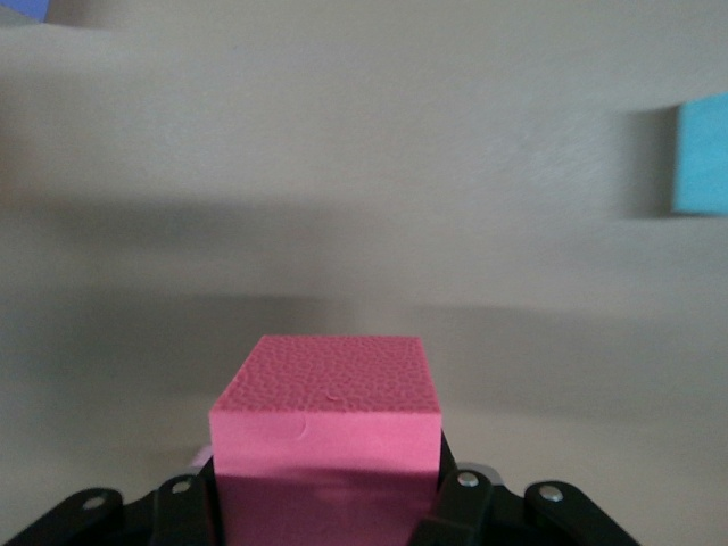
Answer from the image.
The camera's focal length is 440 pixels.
Q1. How far does the red block at x=328, y=428 lie from the point of view of this shot? I need it in cm. Format: JSON
A1. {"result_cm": 10.5}

Q2. depth from camera for the point at x=334, y=273
I need it in cm. Format: JSON
A2. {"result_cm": 27.0}

Q3. distance from camera to the point at x=586, y=449? I need it in cm. Format: JSON
A3. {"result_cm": 28.0}

Q4. State how much farther from the camera the point at x=518, y=460 is than the point at x=660, y=22. I need it in cm. Format: JSON
A4. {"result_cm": 5.4}

Q5. distance from camera to the point at x=181, y=365? I need it in cm. Format: JSON
A5. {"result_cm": 28.9}

